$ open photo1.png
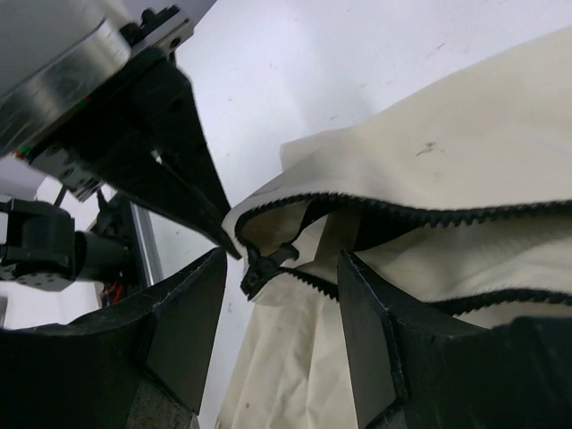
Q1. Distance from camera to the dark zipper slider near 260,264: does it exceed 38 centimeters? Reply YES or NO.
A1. NO

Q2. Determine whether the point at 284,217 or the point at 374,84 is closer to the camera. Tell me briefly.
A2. The point at 284,217, by the look of it.

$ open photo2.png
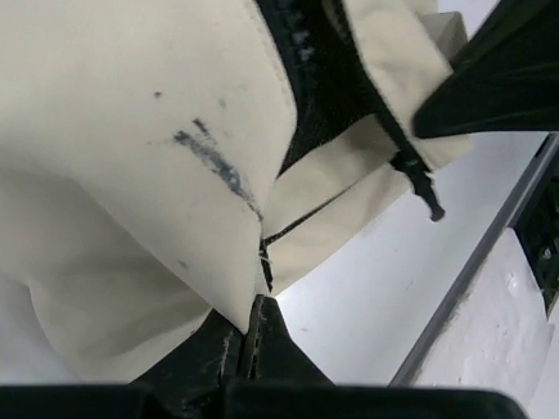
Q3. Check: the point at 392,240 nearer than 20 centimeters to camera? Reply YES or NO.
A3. NO

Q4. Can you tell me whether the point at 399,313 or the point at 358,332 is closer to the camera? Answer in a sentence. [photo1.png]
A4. The point at 399,313 is closest.

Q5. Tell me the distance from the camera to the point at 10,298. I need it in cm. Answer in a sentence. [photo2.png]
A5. Its depth is about 19.3 centimeters.

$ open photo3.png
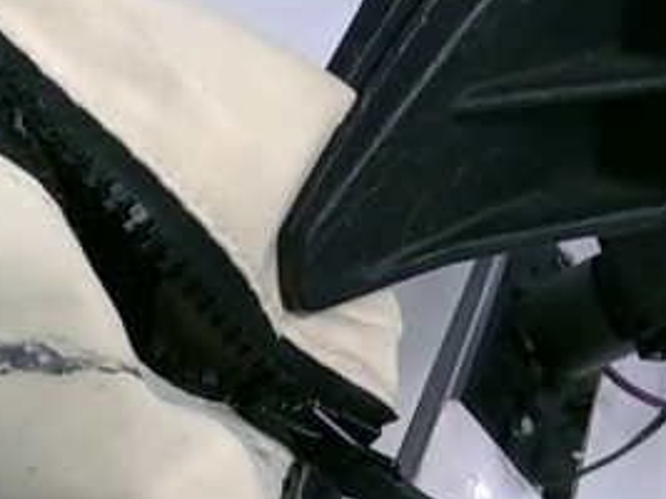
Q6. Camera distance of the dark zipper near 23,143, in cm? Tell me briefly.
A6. Close to 11.1 centimeters.

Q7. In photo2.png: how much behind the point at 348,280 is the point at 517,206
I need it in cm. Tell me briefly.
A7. Around 16.7 centimeters deeper.

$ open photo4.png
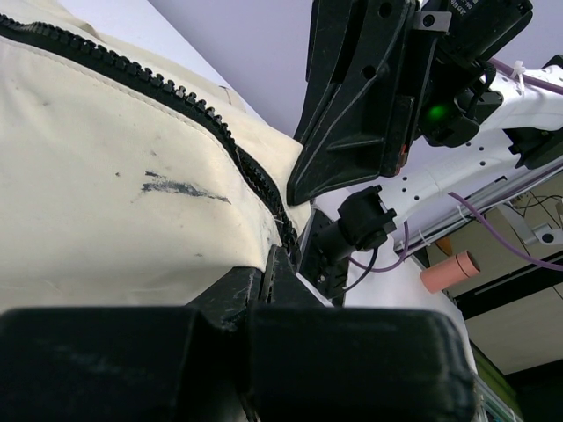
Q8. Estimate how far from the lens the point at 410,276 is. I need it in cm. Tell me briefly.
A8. 88.6 centimeters or so.

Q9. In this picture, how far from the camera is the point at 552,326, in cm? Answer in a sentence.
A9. Its depth is about 310.8 centimeters.

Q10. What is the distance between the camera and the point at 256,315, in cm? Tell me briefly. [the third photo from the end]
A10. Estimated at 12.1 centimeters.

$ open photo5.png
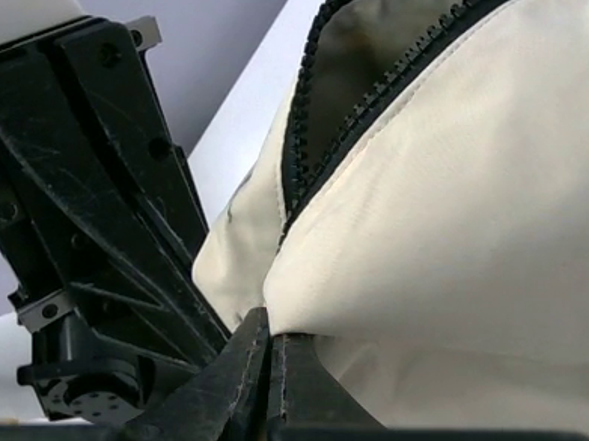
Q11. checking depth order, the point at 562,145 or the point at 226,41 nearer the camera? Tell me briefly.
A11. the point at 562,145

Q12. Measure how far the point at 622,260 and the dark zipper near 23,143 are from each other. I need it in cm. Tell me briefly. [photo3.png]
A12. 47.1 centimeters or so.

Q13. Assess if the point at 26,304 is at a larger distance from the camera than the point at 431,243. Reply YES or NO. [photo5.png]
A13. YES

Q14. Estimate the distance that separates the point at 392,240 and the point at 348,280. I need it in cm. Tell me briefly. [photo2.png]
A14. Looks like 5.6 centimeters.

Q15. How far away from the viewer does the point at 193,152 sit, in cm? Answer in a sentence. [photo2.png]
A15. I'd say 11.6 centimeters.

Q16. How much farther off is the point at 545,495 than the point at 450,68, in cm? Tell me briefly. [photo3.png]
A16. 41.0 centimeters behind.

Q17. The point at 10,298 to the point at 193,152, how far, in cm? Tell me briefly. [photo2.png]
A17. Straight line: 12.5 centimeters.

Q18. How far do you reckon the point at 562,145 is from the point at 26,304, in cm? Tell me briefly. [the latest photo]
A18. Around 18.5 centimeters, point to point.

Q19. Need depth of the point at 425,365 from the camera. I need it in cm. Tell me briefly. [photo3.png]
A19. Estimated at 52.3 centimeters.

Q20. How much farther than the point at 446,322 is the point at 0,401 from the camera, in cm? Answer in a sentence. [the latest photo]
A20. It's 25.2 centimeters farther away.

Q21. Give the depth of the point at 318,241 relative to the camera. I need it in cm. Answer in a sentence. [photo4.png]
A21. It's about 61.4 centimeters away.

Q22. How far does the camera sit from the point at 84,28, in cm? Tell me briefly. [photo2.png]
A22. Maybe 11.5 centimeters.

